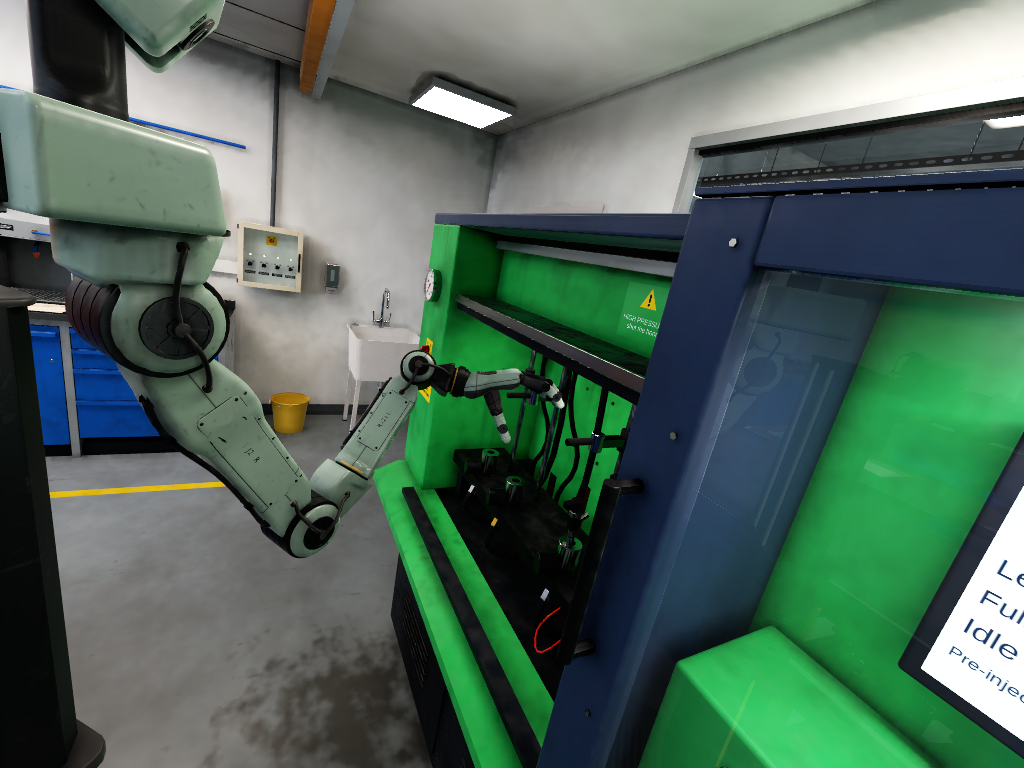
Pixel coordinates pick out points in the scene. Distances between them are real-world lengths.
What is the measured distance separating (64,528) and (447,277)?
2376mm

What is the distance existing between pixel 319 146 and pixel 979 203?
12.758 feet

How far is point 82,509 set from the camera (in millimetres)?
2299

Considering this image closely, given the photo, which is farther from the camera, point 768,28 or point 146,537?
point 146,537

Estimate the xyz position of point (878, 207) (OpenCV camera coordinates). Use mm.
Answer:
(278, -134, 333)

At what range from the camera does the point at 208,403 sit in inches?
20.69

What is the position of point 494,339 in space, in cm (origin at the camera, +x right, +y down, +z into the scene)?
(-5.9, -15.1, 149.2)

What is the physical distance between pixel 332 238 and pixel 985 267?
3.881m

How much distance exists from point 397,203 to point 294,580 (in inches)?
115.20

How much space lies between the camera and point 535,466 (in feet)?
5.515

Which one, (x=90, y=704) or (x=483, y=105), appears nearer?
(x=90, y=704)

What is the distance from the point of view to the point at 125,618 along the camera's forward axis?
1.767 m

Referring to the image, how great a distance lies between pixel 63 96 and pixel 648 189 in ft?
7.630

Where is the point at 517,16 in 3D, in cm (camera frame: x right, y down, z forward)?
(2.4, -161.0, 192.2)

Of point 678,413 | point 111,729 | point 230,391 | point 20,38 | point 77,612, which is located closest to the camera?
point 678,413

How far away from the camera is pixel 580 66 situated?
7.471 ft

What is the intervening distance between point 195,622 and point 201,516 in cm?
77.3

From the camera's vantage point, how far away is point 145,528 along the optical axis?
2.253 metres

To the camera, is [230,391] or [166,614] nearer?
[230,391]

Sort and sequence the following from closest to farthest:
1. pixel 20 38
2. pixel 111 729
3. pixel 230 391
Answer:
1. pixel 230 391
2. pixel 111 729
3. pixel 20 38

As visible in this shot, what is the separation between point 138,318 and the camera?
1.411 ft

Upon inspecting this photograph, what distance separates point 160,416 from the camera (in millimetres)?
500

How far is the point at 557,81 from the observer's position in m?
2.516
